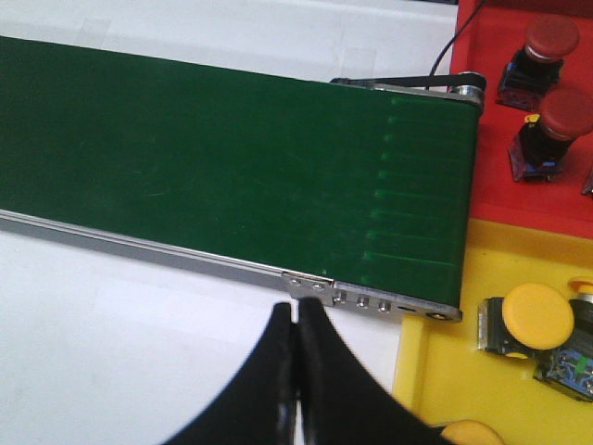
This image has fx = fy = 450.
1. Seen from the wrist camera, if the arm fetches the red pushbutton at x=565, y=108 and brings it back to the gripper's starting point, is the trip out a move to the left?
no
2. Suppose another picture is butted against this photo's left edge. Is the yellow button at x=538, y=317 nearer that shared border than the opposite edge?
no
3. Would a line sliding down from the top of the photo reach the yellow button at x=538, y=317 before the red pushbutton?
no
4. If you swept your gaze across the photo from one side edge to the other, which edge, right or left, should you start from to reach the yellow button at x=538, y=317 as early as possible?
right
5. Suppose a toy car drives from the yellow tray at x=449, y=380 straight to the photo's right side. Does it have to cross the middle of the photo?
no
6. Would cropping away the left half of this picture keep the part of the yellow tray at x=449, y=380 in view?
yes
